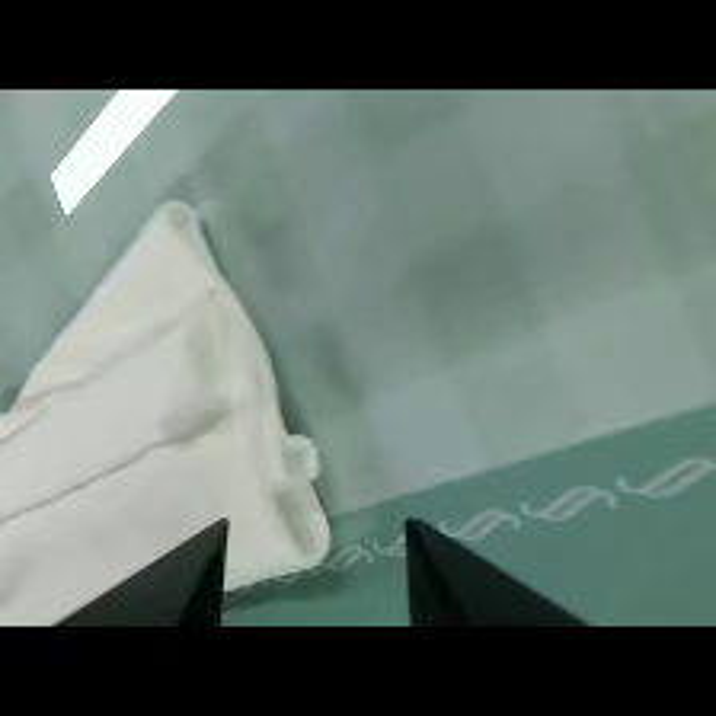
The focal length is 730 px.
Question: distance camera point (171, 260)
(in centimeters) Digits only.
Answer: 35.2

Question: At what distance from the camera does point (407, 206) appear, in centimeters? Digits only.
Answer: 26.8

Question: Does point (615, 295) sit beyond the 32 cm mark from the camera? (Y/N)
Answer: N

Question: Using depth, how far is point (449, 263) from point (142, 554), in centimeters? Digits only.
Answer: 26.5

